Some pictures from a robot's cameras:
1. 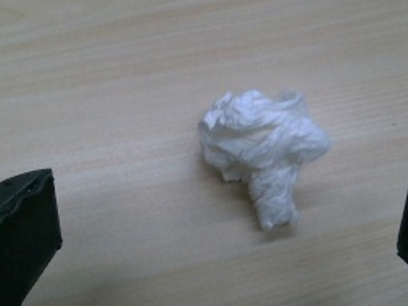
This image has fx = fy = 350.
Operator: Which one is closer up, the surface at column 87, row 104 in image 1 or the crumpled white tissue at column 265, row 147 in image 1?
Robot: I'd say the crumpled white tissue at column 265, row 147 in image 1.
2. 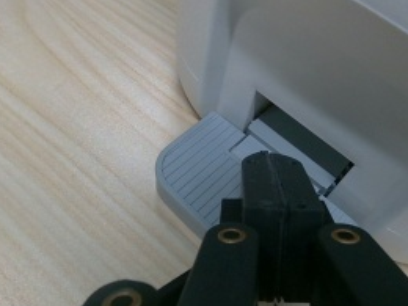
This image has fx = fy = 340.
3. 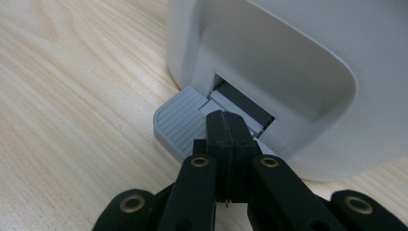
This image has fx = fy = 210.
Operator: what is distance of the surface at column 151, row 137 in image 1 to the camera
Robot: The surface at column 151, row 137 in image 1 sits about 12.9 cm away.
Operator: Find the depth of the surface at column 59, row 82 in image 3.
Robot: I'd say 12.6 cm.
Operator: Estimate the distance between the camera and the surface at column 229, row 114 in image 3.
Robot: Approximately 9.5 cm.
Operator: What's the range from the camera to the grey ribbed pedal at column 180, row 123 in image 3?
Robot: It's roughly 11.3 cm from the lens.
